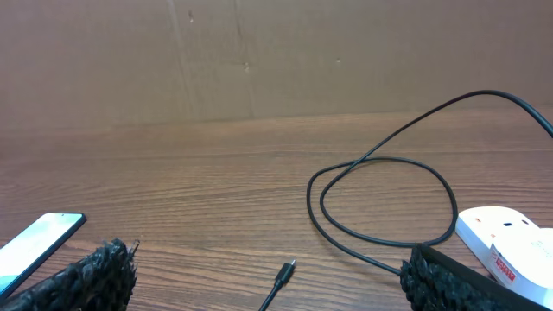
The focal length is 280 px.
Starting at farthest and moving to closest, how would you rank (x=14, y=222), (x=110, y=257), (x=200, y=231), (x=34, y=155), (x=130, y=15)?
(x=34, y=155) > (x=130, y=15) > (x=14, y=222) > (x=200, y=231) > (x=110, y=257)

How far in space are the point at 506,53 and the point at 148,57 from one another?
72.0cm

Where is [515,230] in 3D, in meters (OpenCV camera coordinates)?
(0.231, 0.073, 0.266)

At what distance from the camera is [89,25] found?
0.615m

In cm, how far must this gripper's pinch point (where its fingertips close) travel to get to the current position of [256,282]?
21.3

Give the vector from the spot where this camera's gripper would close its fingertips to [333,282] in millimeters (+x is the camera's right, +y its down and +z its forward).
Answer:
(59, 90, 178)

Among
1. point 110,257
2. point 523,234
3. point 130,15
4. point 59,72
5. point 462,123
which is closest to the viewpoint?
point 110,257

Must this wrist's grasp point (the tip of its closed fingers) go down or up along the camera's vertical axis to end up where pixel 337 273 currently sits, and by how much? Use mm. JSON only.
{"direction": "down", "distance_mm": 85}

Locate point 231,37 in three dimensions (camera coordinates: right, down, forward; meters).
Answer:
(-0.089, -0.241, 0.578)

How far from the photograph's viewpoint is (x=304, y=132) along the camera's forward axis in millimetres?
559

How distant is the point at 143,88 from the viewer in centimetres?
66.7

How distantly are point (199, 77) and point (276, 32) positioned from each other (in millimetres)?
202

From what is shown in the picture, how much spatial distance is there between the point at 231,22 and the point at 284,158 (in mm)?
304

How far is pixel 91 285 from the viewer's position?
0.073 meters

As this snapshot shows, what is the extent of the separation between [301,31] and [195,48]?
228 mm

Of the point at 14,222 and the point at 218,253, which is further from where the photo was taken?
the point at 14,222

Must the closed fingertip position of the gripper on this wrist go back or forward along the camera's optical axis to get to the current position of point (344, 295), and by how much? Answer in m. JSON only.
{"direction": "forward", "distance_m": 0.165}

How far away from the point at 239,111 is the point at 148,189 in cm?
28.4

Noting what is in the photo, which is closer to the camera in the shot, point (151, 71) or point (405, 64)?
point (405, 64)

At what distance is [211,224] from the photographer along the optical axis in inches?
14.39

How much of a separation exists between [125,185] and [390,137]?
0.451m

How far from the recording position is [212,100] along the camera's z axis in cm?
65.2

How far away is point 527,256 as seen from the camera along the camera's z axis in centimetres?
21.9

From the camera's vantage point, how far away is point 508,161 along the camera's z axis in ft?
1.327

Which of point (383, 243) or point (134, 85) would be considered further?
point (134, 85)

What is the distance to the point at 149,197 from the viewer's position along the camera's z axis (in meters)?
0.433

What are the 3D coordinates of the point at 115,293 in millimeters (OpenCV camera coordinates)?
(-48, 42, 84)
